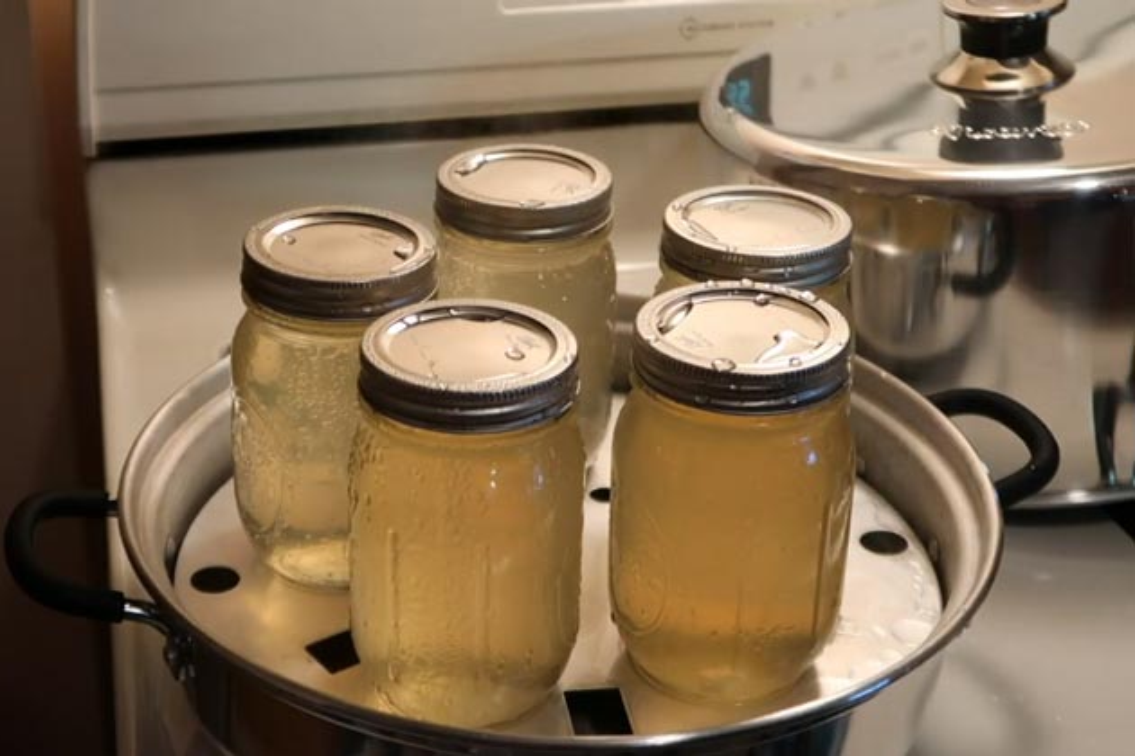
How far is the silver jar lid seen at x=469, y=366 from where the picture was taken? 0.846 meters
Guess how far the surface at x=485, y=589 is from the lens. 0.864 meters
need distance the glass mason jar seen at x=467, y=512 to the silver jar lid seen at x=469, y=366 0.049 meters
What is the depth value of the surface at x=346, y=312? 0.907 meters
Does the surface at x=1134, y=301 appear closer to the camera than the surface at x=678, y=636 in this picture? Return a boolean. False
